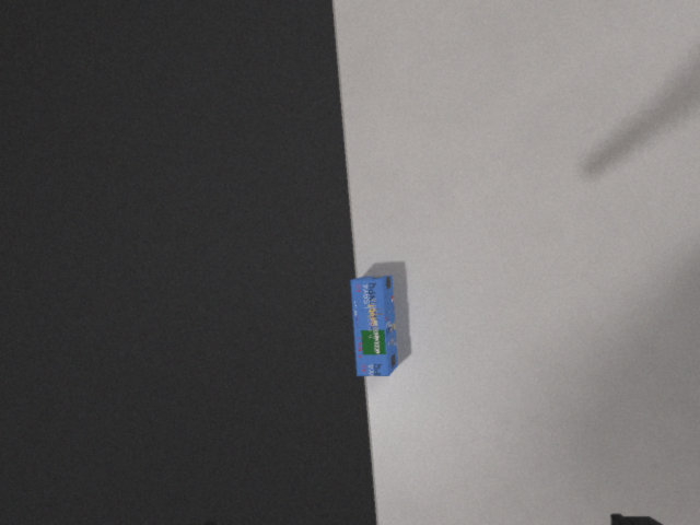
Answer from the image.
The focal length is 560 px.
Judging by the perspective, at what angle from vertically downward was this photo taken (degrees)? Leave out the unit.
17
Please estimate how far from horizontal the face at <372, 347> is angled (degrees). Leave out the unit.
0
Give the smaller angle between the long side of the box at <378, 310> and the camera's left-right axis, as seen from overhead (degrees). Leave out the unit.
86
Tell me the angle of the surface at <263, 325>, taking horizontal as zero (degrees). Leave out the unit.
0
